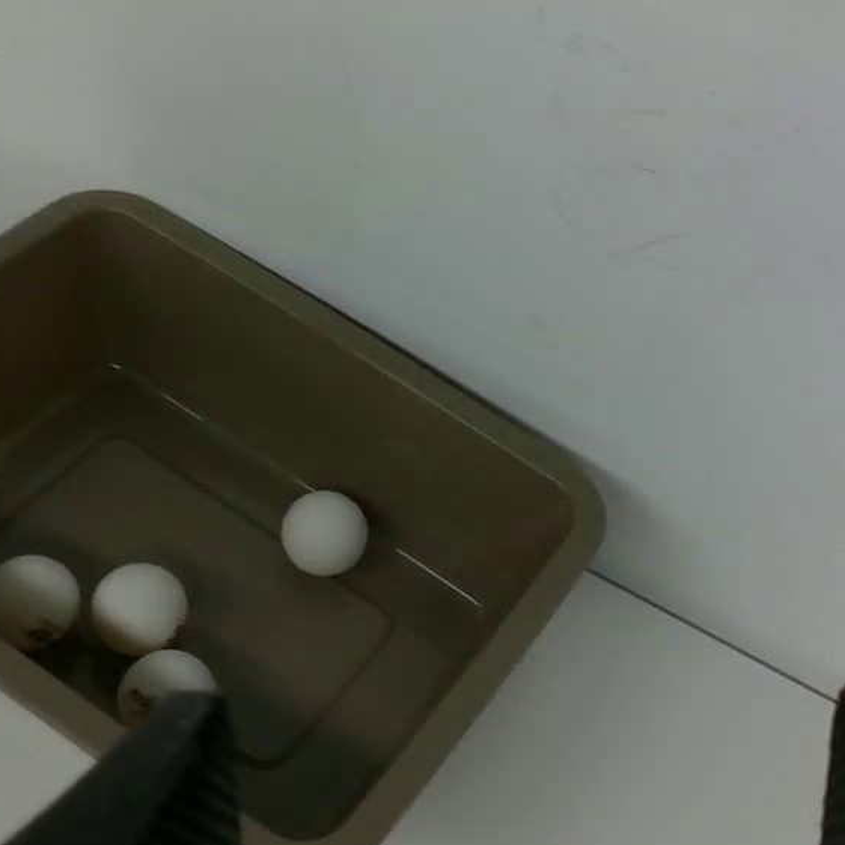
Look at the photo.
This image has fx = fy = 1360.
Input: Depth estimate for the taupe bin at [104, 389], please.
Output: About 71.0 cm
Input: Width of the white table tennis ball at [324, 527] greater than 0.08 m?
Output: No
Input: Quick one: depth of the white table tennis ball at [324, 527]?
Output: About 63.8 cm
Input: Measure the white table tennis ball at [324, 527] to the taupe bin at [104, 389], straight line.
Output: About 15.7 cm
